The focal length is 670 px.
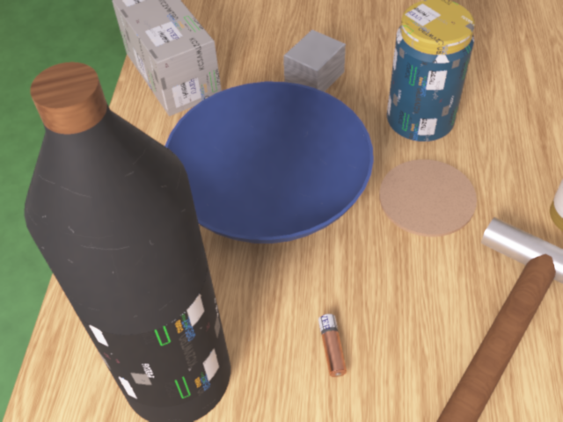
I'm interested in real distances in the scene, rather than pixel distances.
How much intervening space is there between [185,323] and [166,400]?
0.312ft

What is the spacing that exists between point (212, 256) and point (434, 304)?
0.659 feet

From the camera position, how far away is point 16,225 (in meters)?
1.826

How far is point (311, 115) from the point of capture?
2.227 ft

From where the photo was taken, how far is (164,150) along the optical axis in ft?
1.172

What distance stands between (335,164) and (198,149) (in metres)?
0.136

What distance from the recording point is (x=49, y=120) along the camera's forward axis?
0.976 ft

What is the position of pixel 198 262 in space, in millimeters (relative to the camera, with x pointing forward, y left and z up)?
(395, 49, -30)

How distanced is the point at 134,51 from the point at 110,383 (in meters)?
0.374

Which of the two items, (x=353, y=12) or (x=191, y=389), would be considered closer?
(x=191, y=389)

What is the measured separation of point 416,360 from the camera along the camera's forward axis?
0.545 m

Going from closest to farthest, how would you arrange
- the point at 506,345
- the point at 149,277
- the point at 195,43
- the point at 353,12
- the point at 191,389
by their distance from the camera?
1. the point at 149,277
2. the point at 191,389
3. the point at 506,345
4. the point at 195,43
5. the point at 353,12

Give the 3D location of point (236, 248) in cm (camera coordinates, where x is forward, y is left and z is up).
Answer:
(61.8, 4.2, -3.4)

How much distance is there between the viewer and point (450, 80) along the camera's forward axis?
619 millimetres

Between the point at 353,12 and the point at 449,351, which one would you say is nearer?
the point at 449,351

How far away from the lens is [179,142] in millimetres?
648

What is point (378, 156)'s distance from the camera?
26.71 inches

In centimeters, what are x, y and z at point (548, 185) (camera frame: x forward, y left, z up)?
(64.8, -25.7, 2.4)

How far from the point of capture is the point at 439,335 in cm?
55.8

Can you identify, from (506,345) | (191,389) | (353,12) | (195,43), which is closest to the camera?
(191,389)

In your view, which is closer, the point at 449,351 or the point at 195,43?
the point at 449,351

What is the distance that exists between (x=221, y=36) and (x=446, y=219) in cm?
35.9

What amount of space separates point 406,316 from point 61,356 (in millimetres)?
291
